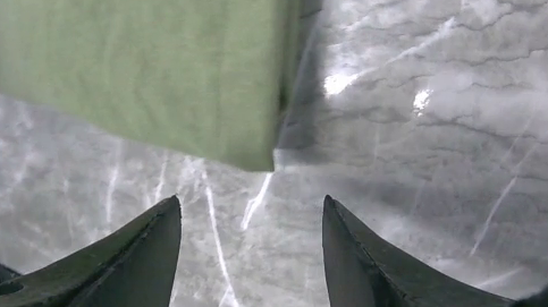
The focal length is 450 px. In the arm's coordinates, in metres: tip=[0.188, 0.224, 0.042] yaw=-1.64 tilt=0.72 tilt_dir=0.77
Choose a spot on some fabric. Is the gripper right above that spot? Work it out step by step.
Fabric: pixel (134, 9)
Spot straight below the gripper: (296, 175)
Gap right in the picture ≈ -0.056 m
Gap up in the picture ≈ 0.061 m
Picture right, in the arm's axes = (cos(yaw), sin(yaw)) = (cos(-1.64), sin(-1.64)) = (-0.069, -0.998)
Picture up, in the arm's axes = (-sin(yaw), cos(yaw)) = (0.998, -0.069)
Move = gap right × picture right + gap up × picture up = -0.056 × (-0.069, -0.998) + 0.061 × (0.998, -0.069) = (0.065, 0.052) m
Target = tip + move = (0.188, 0.224) + (0.065, 0.052) = (0.253, 0.276) m
Distance to move = √(0.065² + 0.052²) = 0.083 m
Lined up (within 0.02 m)? 0.083 ≥ 0.02, so no
